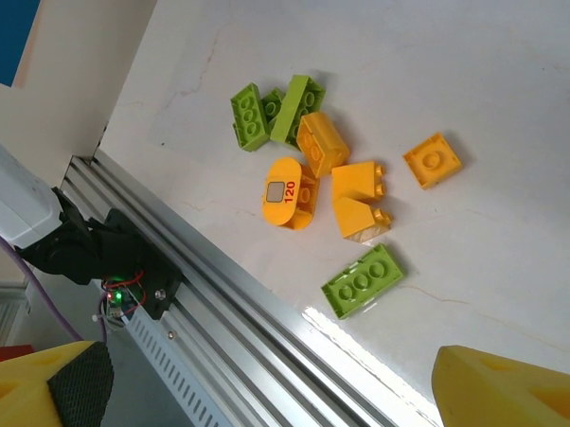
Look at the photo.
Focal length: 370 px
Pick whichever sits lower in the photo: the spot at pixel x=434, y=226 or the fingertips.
the fingertips
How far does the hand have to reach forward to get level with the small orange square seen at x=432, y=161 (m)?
0.203 m
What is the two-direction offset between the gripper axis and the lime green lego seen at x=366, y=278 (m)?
0.077 m right; 0.095 m down
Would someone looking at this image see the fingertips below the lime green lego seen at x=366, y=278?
yes
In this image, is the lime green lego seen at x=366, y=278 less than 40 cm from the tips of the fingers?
yes
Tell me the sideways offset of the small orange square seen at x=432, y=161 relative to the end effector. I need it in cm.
12.2 cm right
